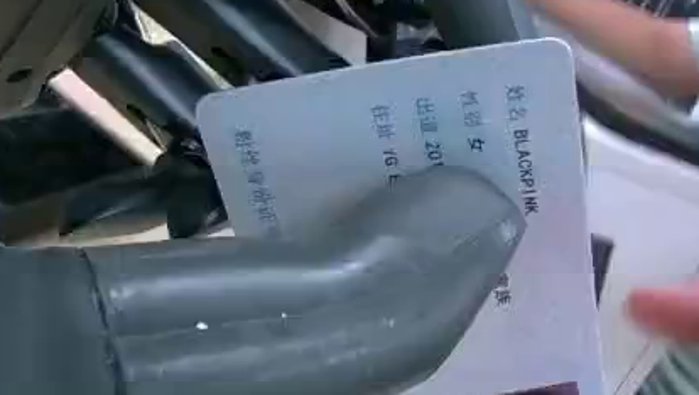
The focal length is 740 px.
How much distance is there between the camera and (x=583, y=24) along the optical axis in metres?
0.838

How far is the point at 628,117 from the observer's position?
1.312ft

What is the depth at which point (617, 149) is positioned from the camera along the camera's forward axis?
38.8 centimetres

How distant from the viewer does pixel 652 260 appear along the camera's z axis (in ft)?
1.422

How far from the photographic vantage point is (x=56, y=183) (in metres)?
0.567

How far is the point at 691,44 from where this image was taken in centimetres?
78.3

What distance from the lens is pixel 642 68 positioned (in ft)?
2.646

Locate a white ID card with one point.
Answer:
(509, 341)

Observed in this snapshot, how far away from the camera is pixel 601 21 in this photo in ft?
2.727
